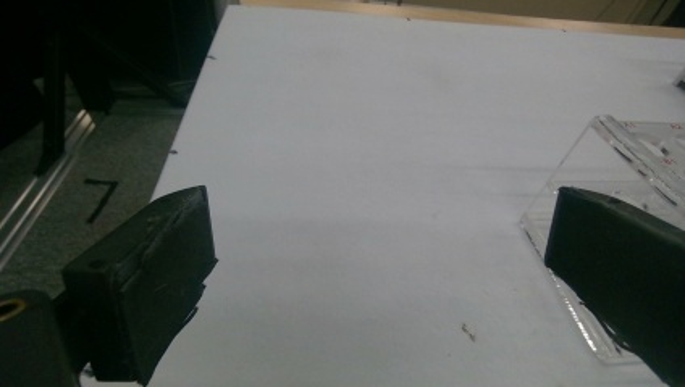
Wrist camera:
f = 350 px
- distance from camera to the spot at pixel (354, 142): 23.8 centimetres
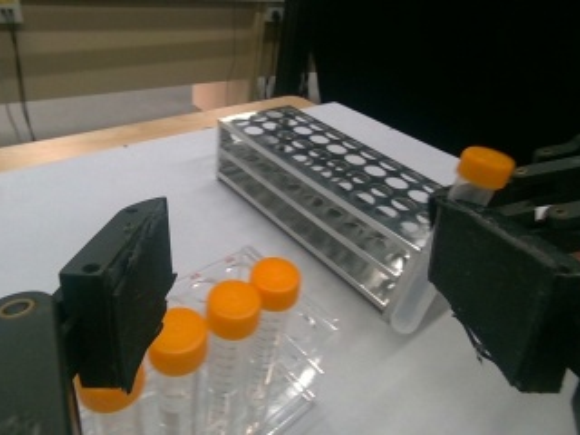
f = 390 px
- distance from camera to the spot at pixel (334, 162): 36.0 centimetres
